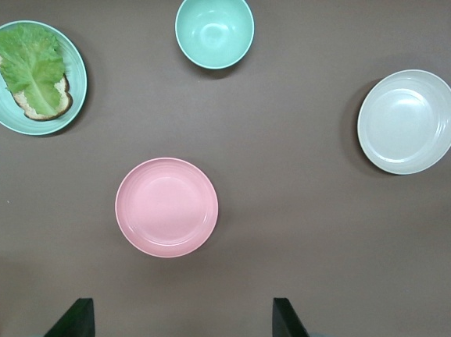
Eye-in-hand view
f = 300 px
### Gripper aimed at the pink plate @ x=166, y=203, within 3 cm?
a: Yes
b: No
b

### What's the approach-axis offset to the pink plate from the fingertips?
a: 44 cm
b: 21 cm
a

